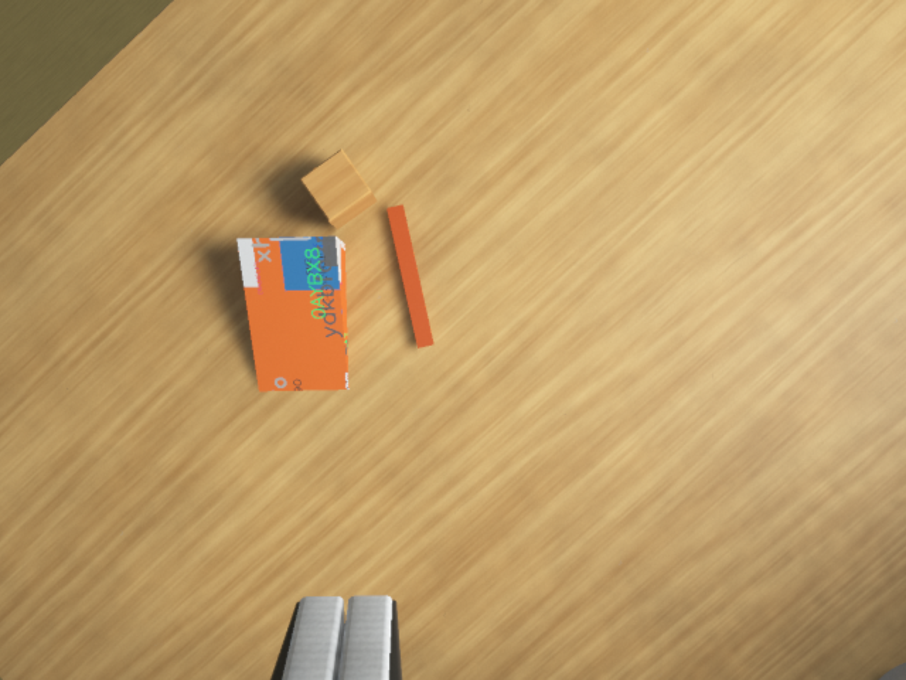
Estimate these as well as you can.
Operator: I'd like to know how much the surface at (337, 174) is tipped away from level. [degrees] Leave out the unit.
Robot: 0
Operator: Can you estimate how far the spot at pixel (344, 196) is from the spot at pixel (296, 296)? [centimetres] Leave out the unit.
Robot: 7.2
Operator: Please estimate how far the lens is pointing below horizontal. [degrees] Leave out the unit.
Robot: 89
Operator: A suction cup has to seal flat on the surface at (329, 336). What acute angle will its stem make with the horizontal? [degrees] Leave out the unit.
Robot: 70
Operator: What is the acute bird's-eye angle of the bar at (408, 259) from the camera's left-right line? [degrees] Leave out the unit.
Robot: 78
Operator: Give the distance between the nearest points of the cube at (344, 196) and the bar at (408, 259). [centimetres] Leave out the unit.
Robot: 0.9
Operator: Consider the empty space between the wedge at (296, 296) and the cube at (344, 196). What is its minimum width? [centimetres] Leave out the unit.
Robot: 1.0
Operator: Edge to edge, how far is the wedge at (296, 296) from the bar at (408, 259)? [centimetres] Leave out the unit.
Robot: 3.3
